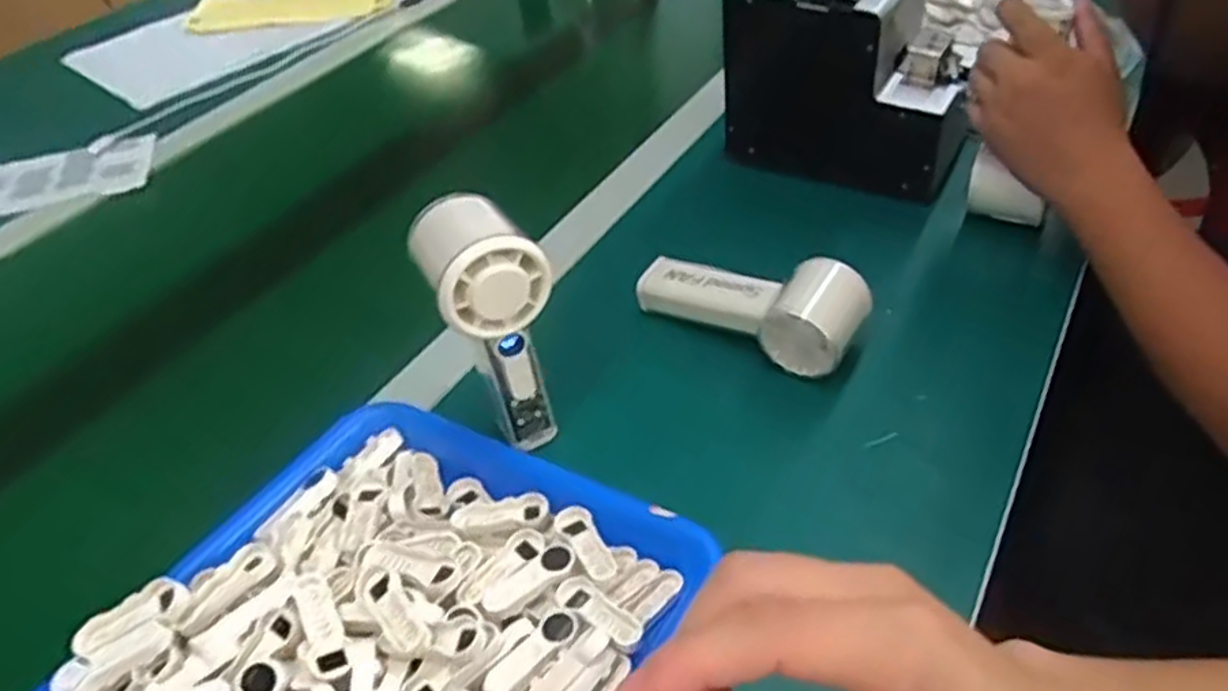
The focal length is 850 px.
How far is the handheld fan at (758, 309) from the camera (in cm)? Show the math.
Opposite edges: (653, 261), (851, 345)
Real size ≈ 14.4 cm
Apparent size = √((851 − 653)² + (345 − 261)²) = 215 px
Depth = focal length × real size / apparent size = 850 × 14.4 / 215 = 56.9 cm
